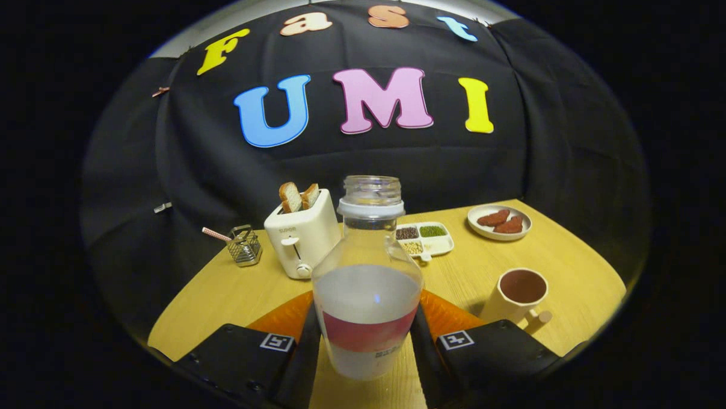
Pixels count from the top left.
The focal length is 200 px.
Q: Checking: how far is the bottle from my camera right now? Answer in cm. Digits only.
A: 8
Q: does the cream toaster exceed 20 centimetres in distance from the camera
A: Yes.
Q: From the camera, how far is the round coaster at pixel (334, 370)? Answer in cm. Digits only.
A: No round coaster in this image.
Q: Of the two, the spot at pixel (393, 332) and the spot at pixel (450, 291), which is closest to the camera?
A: spot at pixel (393, 332)
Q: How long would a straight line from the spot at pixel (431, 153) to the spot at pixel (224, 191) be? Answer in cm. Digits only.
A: 84
